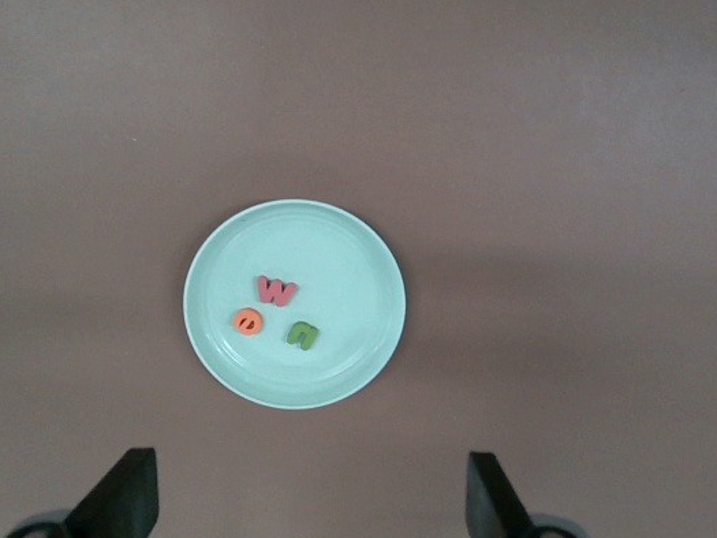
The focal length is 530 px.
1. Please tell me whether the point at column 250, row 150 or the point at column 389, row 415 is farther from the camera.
The point at column 389, row 415
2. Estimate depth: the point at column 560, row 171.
Roughly 48.8 cm
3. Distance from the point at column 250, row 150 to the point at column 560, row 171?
Roughly 28.3 cm
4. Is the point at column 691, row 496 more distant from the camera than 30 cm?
Yes
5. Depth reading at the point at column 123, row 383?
Roughly 50.7 cm
